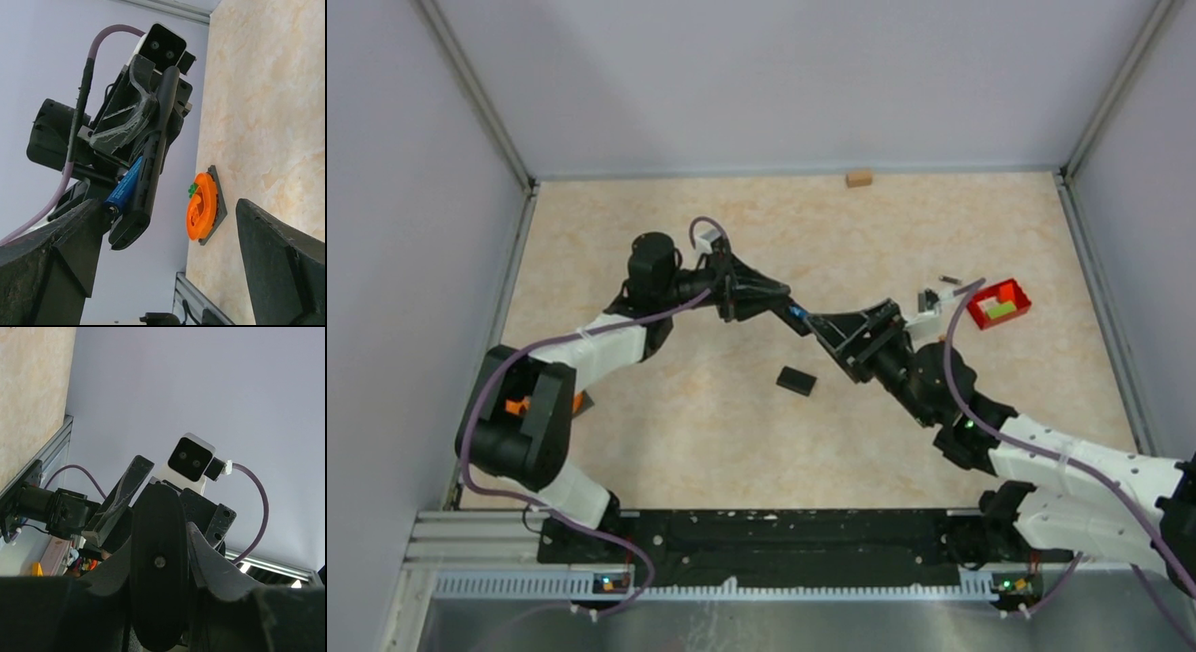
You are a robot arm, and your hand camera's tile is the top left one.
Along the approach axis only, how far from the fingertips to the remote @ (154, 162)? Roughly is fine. Roughly 2 cm.
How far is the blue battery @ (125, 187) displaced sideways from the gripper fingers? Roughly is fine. Left 2 cm.
